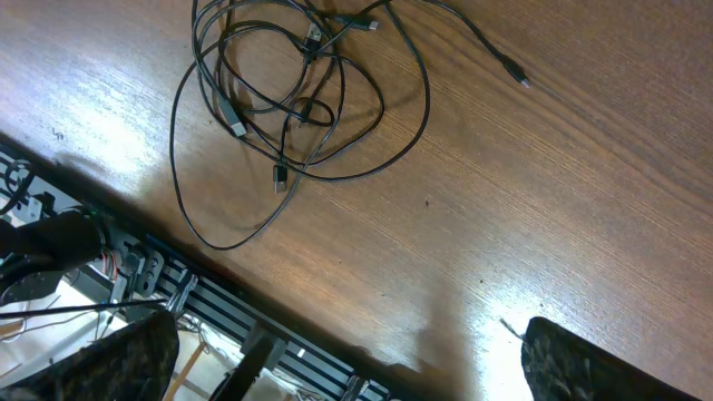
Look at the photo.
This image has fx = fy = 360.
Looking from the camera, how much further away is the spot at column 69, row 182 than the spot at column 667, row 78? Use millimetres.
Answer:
Approx. 148 mm.
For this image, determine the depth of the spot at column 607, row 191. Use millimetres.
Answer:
Approx. 321 mm.
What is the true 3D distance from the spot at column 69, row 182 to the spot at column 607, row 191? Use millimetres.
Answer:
Approx. 587 mm.
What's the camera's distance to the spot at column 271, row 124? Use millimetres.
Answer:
Approx. 369 mm.
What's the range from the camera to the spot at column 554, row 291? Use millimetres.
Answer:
Approx. 354 mm.
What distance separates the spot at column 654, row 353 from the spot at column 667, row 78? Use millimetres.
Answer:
Approx. 259 mm.
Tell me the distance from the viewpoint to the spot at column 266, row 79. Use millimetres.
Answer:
Approx. 357 mm.
